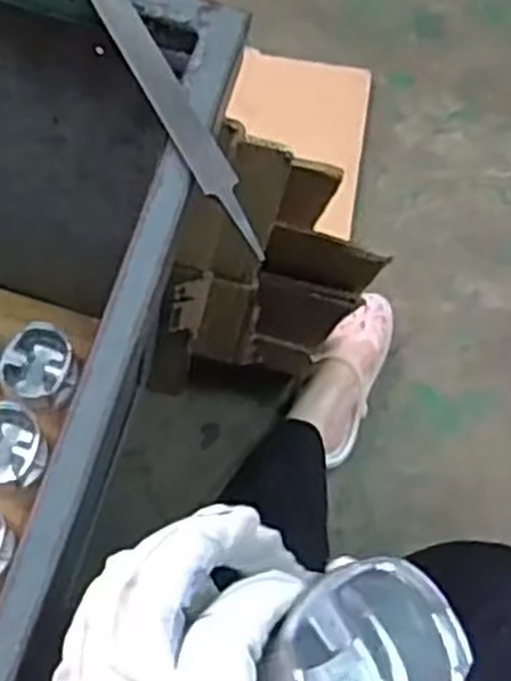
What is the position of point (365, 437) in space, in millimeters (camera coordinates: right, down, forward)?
(145, 132, 1153)

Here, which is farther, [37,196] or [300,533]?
[300,533]

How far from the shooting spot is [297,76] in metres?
1.35

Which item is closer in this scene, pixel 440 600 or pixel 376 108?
pixel 440 600

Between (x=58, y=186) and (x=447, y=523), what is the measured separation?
2.315ft

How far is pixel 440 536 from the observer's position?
1.12 metres

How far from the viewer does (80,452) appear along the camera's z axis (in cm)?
38.7

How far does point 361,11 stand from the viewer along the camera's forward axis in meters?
1.48

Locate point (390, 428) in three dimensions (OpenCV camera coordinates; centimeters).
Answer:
(18.0, 12.1, 116.8)

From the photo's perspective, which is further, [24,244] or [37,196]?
[24,244]

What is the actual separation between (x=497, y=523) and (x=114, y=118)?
803 millimetres

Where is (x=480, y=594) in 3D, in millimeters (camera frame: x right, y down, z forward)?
(166, 190, 639)

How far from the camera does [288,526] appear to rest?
31.36 inches

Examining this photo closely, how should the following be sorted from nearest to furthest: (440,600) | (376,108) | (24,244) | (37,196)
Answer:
1. (440,600)
2. (37,196)
3. (24,244)
4. (376,108)

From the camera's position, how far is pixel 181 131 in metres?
0.47

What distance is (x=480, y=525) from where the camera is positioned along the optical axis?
44.83 inches

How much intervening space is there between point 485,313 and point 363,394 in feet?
0.83

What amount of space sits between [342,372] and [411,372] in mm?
178

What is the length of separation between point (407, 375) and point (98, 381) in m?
0.87

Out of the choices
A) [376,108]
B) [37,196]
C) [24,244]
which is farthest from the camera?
[376,108]

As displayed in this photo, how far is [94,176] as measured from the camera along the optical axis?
66.7cm

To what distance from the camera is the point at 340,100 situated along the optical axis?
1.36 metres

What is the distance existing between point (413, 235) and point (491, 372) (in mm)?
230
